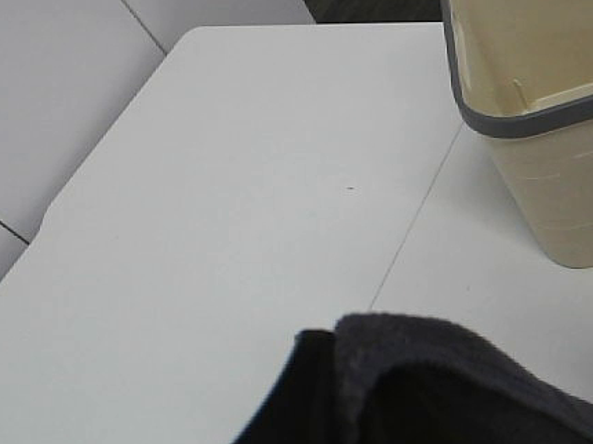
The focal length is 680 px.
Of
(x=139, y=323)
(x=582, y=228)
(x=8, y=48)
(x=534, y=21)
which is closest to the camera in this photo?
(x=582, y=228)

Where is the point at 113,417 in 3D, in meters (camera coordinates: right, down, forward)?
(-0.191, 0.204, 0.738)

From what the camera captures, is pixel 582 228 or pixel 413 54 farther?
pixel 413 54

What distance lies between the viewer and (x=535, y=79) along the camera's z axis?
683 millimetres

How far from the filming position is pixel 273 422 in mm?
87

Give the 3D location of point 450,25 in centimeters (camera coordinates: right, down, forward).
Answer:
(12.2, -15.6, 53.0)

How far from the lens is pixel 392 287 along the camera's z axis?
0.660 metres

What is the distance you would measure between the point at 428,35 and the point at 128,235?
1.535ft

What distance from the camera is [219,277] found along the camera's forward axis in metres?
0.783

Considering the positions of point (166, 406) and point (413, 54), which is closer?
point (166, 406)

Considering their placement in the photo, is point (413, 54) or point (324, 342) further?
point (413, 54)

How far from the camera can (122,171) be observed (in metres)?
1.010

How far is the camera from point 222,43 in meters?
1.090

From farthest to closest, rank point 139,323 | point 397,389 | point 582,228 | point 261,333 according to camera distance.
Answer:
point 139,323, point 261,333, point 582,228, point 397,389

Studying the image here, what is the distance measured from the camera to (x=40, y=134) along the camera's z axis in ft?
3.409

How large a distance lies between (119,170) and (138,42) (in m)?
0.268

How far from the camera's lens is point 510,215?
641 millimetres

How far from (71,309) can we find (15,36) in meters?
0.408

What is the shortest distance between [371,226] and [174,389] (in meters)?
0.264

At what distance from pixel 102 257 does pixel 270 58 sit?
369 millimetres

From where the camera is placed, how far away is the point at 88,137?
1102mm

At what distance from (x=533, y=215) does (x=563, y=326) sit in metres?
0.098

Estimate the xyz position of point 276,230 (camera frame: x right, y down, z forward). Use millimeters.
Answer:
(-23, 10, 783)
